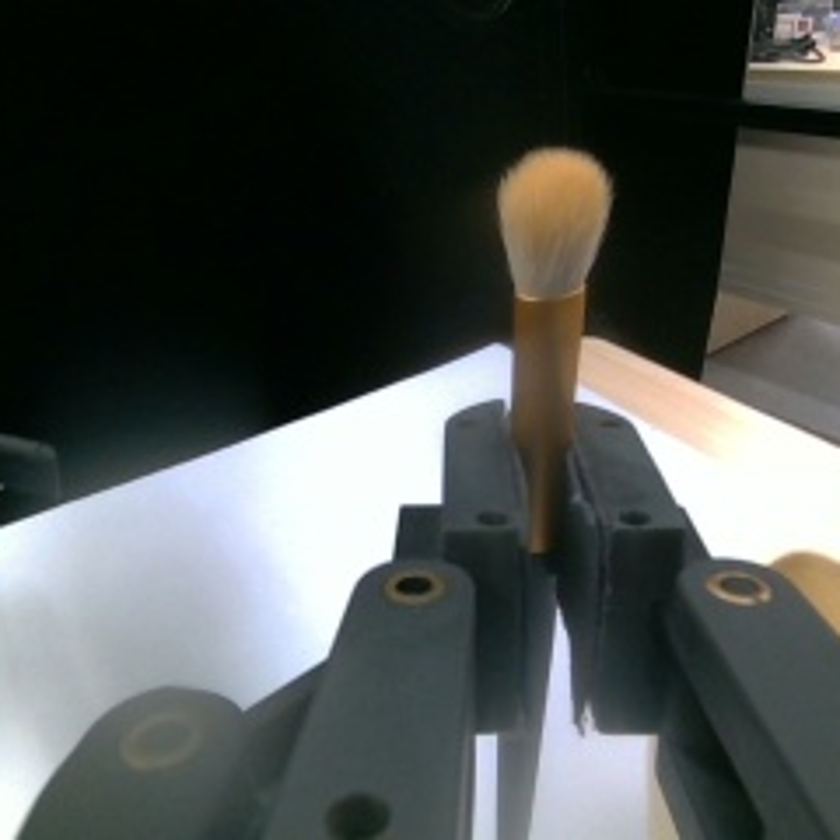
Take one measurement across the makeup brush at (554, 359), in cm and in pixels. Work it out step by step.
Actual size ≈ 4.6 cm
Edge pixels: (554, 148), (554, 533)
Size in pixels = 533 - 148 = 385 px
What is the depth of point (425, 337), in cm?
145.3
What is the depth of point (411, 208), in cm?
134.4
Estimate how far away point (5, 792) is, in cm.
33.0
